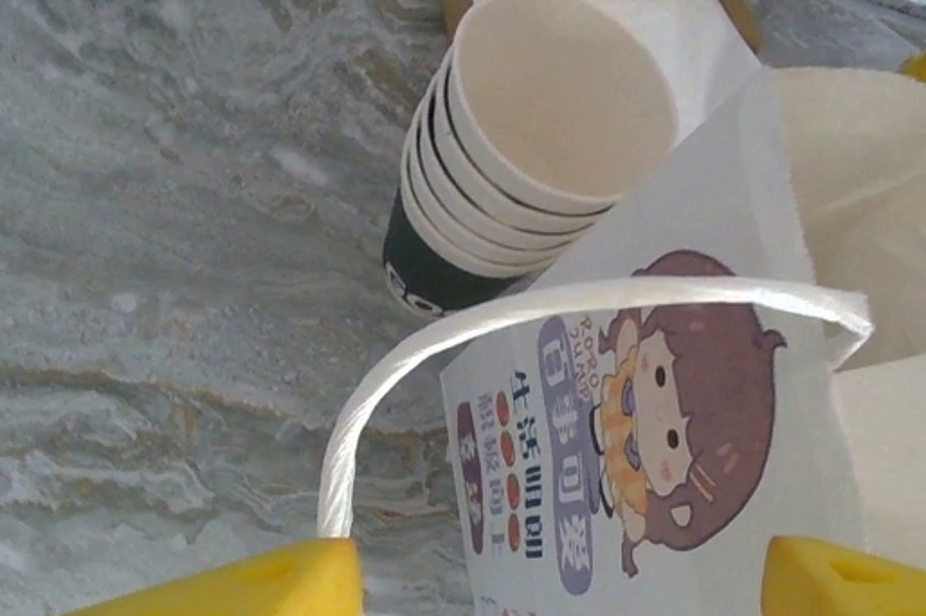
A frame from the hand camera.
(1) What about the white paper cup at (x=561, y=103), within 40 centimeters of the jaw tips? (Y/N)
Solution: Y
